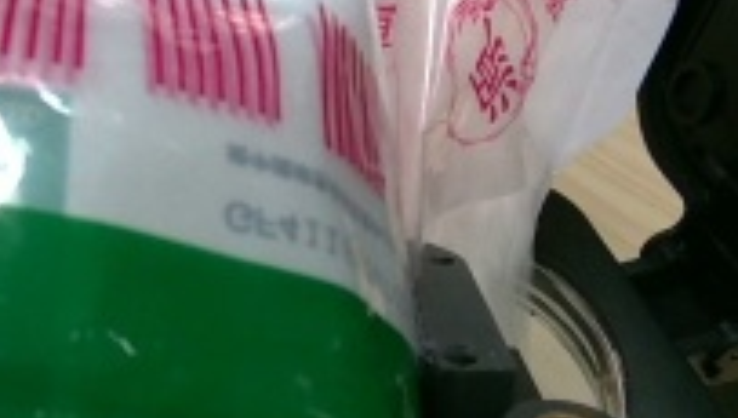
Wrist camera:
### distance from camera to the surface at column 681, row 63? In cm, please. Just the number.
13.2

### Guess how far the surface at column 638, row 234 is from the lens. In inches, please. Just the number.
9.9

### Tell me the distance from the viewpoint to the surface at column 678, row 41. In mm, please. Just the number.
130

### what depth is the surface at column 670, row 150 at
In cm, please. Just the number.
13.4

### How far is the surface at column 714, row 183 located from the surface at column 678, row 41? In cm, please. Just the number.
2.3

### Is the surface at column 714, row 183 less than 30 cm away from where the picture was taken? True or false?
True.

